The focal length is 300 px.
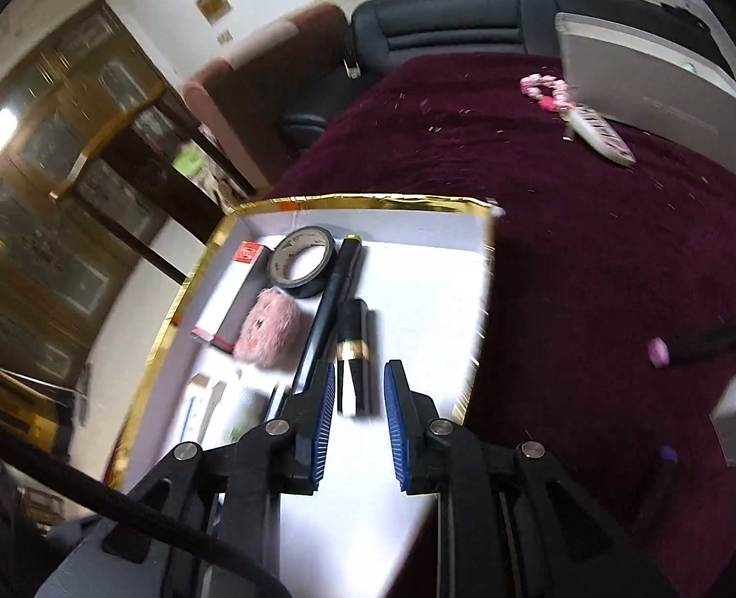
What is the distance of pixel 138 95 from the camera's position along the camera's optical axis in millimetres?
1715

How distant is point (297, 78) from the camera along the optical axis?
107.7cm

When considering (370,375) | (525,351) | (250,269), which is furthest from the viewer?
(250,269)

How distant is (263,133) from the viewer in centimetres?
109.2

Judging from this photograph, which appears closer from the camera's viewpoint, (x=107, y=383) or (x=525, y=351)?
(x=525, y=351)

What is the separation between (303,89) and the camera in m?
1.13

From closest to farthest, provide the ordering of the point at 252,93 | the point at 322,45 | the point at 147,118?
the point at 252,93 → the point at 322,45 → the point at 147,118

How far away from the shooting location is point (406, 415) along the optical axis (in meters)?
0.09

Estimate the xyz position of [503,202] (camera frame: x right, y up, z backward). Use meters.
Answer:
(0.107, 0.076, -0.214)

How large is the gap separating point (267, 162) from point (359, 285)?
120.5 cm

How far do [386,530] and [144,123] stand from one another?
10.746ft

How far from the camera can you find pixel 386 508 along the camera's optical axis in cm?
13.9

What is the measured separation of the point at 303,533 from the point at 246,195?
0.98 metres

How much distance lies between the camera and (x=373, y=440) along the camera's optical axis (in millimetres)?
161

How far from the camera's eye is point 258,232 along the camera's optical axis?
280mm

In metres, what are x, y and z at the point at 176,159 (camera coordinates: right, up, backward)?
(-1.632, 1.195, -2.010)

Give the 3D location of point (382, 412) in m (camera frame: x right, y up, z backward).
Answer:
(0.009, -0.066, -0.169)

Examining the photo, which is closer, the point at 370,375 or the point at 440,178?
the point at 370,375

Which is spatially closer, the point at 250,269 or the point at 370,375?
the point at 370,375

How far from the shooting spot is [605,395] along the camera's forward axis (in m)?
0.12

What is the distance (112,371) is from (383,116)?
8.135ft

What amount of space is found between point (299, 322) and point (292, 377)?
39mm

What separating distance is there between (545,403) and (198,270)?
279mm
